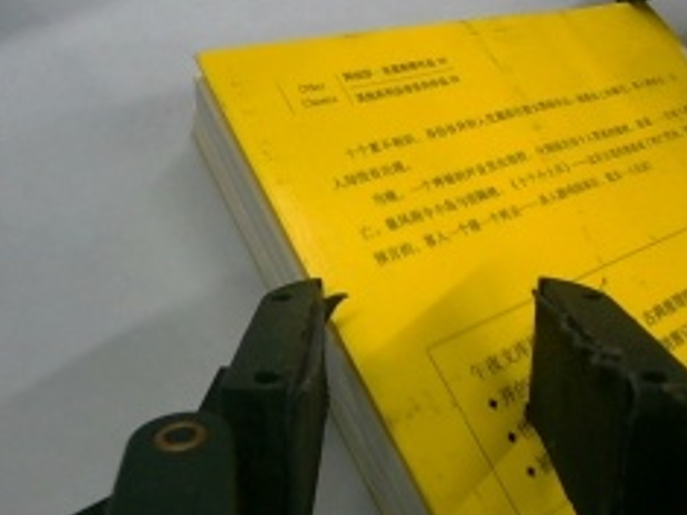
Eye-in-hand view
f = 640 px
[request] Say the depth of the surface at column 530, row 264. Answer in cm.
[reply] 11.1 cm.
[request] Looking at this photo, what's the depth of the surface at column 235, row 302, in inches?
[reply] 5.1 in.
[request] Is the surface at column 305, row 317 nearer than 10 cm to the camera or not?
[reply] Yes.
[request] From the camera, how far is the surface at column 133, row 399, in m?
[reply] 0.115 m.
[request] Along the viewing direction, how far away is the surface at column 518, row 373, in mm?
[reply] 97 mm.
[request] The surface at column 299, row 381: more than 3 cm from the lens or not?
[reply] Yes.
